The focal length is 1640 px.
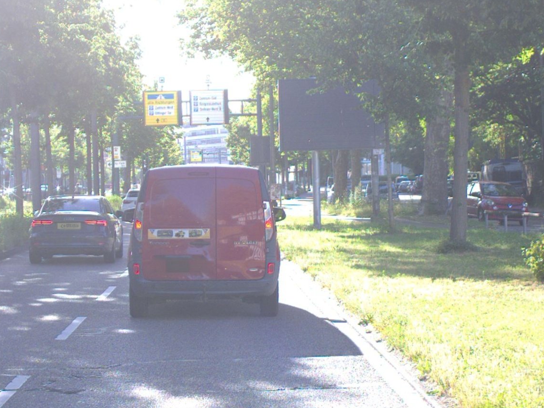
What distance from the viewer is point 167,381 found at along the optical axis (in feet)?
42.5

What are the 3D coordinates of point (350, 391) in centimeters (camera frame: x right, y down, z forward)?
(60, 141, 1247)

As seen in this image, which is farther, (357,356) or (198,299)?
(198,299)

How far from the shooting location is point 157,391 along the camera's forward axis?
1238 cm

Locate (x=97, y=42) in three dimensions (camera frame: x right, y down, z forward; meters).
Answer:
(-5.45, -5.02, 51.19)

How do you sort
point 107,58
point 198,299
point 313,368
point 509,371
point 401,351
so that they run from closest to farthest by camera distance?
1. point 509,371
2. point 313,368
3. point 401,351
4. point 198,299
5. point 107,58

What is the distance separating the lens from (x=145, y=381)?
42.9 ft

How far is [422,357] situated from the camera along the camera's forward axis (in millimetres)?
13694

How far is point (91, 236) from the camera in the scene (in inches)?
1258

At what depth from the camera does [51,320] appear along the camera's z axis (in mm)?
18834

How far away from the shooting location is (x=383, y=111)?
141 feet

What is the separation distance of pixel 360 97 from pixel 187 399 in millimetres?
36799

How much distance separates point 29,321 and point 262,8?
3726 cm

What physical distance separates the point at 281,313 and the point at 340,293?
15.1 ft

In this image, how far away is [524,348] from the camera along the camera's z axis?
44.9ft

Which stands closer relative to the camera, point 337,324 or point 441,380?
point 441,380

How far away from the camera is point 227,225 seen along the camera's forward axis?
17993 mm

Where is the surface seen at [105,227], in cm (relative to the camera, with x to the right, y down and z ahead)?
(-329, 46, 3222)

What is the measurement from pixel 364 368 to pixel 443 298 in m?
6.29

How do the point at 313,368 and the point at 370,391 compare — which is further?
the point at 313,368

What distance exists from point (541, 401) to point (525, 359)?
2.32 metres

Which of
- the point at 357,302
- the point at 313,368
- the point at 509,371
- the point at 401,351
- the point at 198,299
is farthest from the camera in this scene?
the point at 357,302

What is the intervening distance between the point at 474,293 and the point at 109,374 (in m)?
8.57
